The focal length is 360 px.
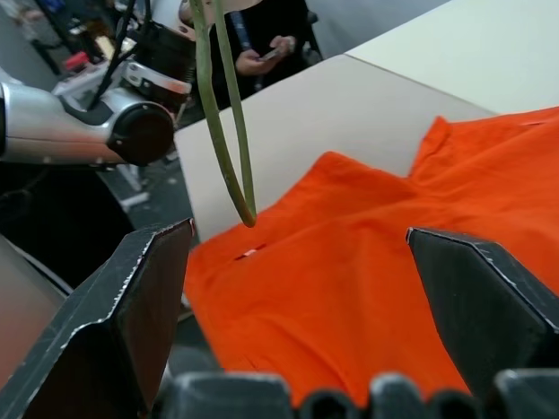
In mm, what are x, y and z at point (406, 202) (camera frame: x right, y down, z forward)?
(120, -7, 333)

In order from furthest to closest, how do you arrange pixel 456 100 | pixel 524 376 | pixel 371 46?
pixel 371 46 → pixel 456 100 → pixel 524 376

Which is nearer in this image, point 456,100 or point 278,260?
point 278,260

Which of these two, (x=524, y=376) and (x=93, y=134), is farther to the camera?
(x=93, y=134)

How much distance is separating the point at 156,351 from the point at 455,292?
0.065 meters

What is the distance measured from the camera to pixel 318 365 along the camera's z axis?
23.9 cm

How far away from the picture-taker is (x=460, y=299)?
78 mm

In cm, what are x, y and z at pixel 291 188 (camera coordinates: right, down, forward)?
(1.3, -2.4, 40.6)

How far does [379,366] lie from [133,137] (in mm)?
289

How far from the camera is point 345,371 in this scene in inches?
9.10

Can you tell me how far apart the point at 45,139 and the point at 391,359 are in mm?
333

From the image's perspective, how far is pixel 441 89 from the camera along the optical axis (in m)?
0.482

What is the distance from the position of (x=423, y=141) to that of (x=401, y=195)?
8.9 cm

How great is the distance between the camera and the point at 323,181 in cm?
39.2

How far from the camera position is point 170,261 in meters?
0.081

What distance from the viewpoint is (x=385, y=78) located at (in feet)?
1.879

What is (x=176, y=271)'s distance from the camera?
85 mm

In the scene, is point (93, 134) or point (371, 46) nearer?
point (93, 134)

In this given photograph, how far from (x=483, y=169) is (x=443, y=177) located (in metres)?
0.034

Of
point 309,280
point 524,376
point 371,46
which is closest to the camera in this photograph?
point 524,376

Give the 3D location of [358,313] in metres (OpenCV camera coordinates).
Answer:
(0.058, 0.076, 0.260)

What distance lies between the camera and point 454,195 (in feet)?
1.056

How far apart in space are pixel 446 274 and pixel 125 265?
7.2 centimetres
